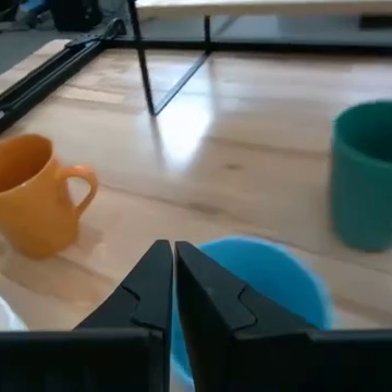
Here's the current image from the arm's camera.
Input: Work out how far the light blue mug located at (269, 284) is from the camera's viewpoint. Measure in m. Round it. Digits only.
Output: 0.22
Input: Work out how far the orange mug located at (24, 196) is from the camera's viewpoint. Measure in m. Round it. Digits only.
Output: 0.27
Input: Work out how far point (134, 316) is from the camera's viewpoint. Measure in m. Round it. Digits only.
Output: 0.06
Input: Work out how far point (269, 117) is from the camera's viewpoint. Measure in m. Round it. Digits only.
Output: 0.46
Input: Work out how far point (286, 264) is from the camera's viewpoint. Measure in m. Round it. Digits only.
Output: 0.20
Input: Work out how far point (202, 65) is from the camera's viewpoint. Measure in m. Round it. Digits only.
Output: 0.59
